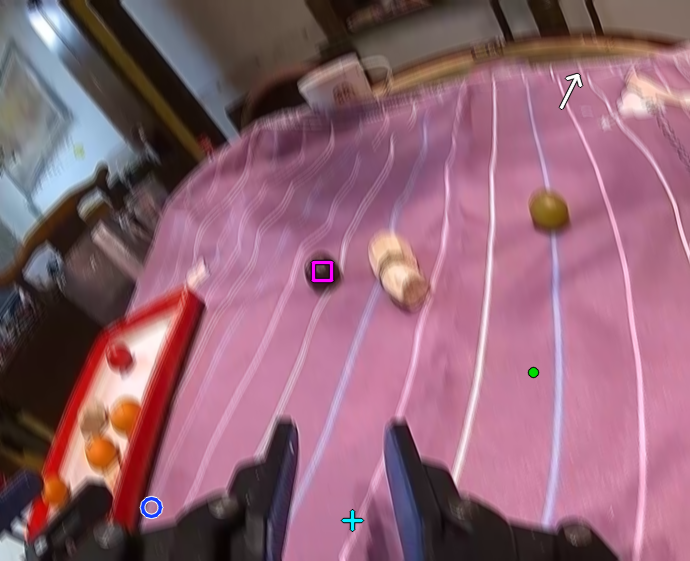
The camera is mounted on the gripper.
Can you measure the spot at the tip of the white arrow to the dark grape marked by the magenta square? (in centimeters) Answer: 42.4
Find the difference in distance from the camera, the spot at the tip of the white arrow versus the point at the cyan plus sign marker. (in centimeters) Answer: 22.0
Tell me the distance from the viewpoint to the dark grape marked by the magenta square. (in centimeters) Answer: 29.7
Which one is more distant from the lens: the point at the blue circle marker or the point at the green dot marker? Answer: point at the blue circle marker
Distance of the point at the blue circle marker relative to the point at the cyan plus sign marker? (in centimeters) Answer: 17.5
